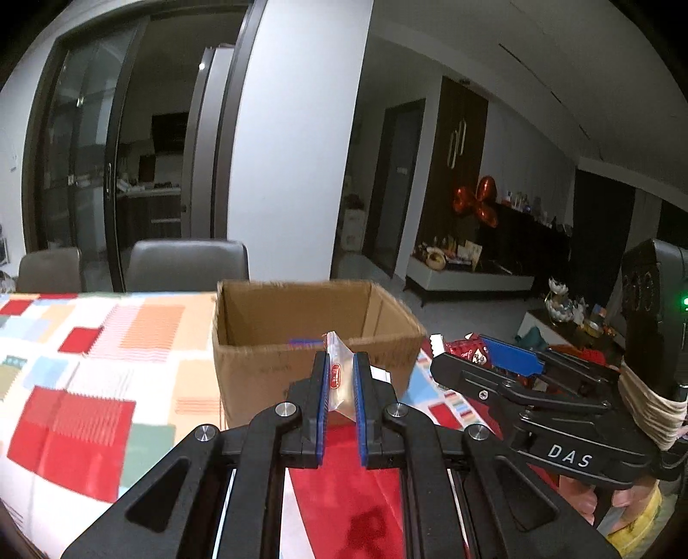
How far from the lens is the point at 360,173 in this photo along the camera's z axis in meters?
3.593

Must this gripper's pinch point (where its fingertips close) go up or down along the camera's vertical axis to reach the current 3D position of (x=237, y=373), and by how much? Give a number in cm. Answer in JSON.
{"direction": "down", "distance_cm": 4.2}

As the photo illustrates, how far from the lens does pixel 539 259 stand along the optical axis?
3020 mm

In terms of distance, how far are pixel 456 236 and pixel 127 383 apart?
2898mm

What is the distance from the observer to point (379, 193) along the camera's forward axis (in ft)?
11.115

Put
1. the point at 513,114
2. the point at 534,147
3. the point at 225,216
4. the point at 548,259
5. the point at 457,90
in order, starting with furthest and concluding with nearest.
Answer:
the point at 548,259, the point at 534,147, the point at 513,114, the point at 457,90, the point at 225,216

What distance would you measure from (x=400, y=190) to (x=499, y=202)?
3.991ft

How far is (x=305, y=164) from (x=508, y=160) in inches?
105.02

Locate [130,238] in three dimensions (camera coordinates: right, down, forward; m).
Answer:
(-2.722, -0.705, 2.577)

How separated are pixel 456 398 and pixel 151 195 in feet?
11.682

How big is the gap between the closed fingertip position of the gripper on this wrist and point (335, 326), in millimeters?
296

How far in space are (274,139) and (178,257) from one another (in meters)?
0.847

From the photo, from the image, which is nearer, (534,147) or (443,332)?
(443,332)

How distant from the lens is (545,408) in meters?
0.083

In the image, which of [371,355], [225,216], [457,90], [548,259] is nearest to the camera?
[371,355]

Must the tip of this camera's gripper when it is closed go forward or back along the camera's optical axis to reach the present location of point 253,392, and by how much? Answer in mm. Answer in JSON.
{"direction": "forward", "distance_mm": 117}

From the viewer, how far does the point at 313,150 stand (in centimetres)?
122.2

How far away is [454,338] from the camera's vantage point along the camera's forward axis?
1987 millimetres

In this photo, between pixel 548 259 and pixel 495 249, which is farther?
pixel 548 259

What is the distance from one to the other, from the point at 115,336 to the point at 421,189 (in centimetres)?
266.6

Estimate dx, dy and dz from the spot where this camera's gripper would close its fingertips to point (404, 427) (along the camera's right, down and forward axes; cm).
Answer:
(1.9, 0.5, -6.1)

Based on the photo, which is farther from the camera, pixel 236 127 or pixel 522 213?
pixel 522 213

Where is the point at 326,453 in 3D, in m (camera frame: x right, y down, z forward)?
(-0.019, 0.203, 0.290)

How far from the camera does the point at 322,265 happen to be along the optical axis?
1544 mm

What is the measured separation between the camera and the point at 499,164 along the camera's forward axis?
2.415 m

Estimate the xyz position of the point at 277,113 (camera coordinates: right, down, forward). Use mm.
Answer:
(-319, -895, 1074)

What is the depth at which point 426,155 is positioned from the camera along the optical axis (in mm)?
2294
